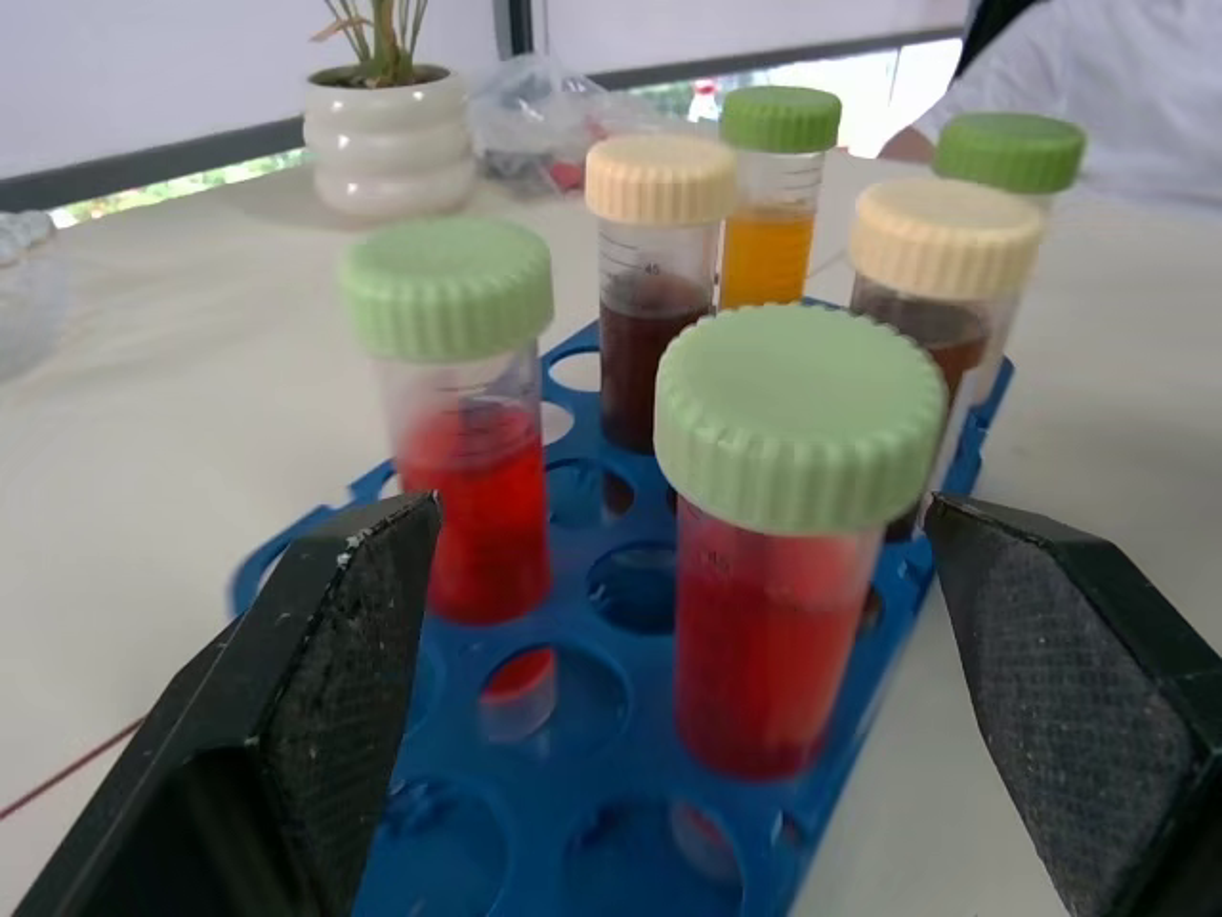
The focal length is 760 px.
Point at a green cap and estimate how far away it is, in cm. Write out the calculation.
Location: (799, 415)
Endpoints: (655, 419), (944, 419)
Size in pixels = 944 − 655 = 289 px
Physical size ≈ 3.5 cm
Depth = focal length × physical size / size in pixels = 760 × 3.5 / 289 = 9.2 cm
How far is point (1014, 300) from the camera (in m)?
0.148
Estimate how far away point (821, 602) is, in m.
0.099
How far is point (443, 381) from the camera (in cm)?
11.9
